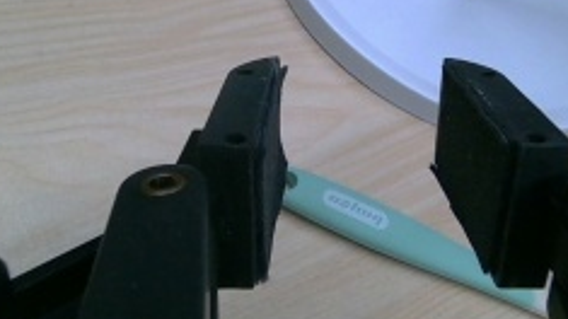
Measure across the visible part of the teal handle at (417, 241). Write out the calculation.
Actual size ≈ 1.4 cm
Edges: (408, 263), (424, 227)
Size in the image = √((424 - 408)² + (263 - 227)²) = 39 px
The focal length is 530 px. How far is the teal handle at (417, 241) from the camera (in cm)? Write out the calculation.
Distance = focal length · actual size / size in the image = 530 · 1.4 / 39 = 19.0 cm
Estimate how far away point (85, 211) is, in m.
0.16
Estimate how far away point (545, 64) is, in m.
0.27
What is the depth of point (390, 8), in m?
0.26
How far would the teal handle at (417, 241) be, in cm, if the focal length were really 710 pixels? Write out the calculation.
Distance = focal length · actual size / size in the image = 710 · 1.4 / 39 = 25.5 cm
